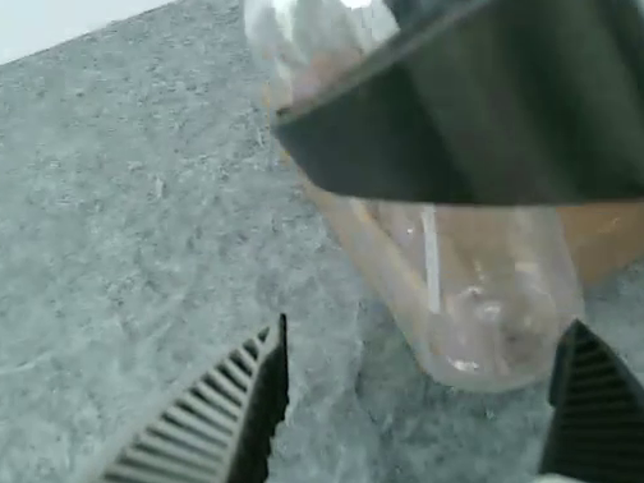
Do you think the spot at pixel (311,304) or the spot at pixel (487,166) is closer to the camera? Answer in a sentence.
Looking at the spot at pixel (311,304) and the spot at pixel (487,166), what sits nearer the lens is the spot at pixel (487,166).

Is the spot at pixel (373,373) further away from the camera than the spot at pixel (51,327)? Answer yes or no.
no

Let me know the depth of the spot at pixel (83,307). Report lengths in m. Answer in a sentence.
Along the camera's viewing axis, the spot at pixel (83,307) is 0.268 m out.

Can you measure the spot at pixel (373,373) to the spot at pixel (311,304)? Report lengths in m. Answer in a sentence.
The spot at pixel (373,373) and the spot at pixel (311,304) are 0.040 m apart.

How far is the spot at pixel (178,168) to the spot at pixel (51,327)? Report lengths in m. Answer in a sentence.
The distance from the spot at pixel (178,168) to the spot at pixel (51,327) is 0.098 m.

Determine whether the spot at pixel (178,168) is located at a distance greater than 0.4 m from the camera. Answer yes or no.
no

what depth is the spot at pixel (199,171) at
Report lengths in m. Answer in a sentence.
The spot at pixel (199,171) appears at a camera distance of 0.299 m.

